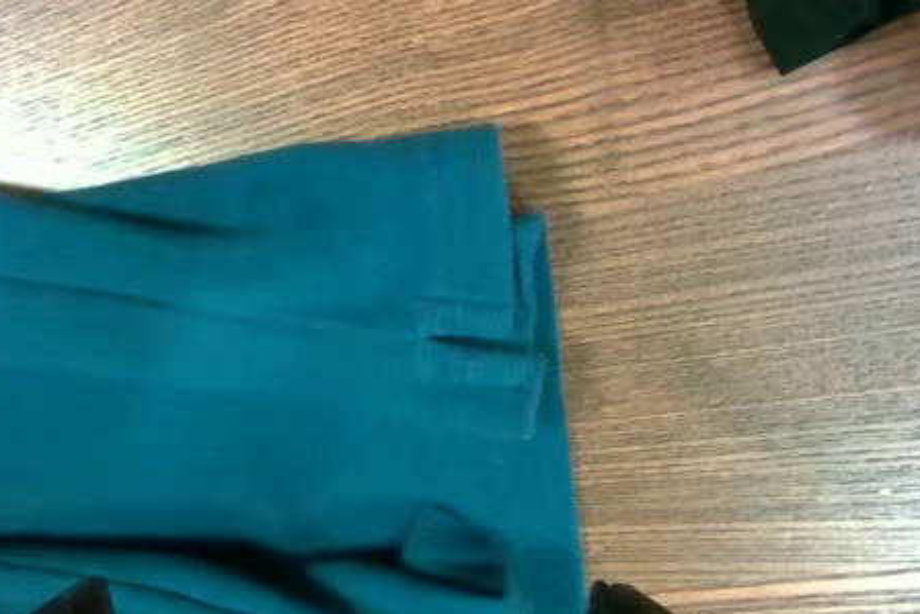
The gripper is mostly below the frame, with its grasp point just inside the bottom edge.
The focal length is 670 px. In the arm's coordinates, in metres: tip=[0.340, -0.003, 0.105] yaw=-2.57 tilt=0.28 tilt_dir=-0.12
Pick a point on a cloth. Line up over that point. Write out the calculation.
Cloth: at (181, 382)
Spot straight below the gripper: (446, 395)
Error right in the picture ≈ -0.089 m
Error up in the picture ≈ -0.003 m
Picture right, in the arm's axes = (cos(yaw), sin(yaw)) = (cos(-2.57), sin(-2.57)) = (-0.841, -0.541)
Picture up, in the arm's axes = (-sin(yaw), cos(yaw)) = (0.541, -0.841)
Move = error right × picture right + error up × picture up = -0.089 × (-0.841, -0.541) + (-0.003) × (0.541, -0.841) = (0.073, 0.051) m
Target = tip + move = (0.340, -0.003) + (0.073, 0.051) = (0.413, 0.048) m
Length of the move = √(0.073² + 0.051²) = 0.089 m
Lined up already (within 0.02 m)? 0.089 ≥ 0.02, so no
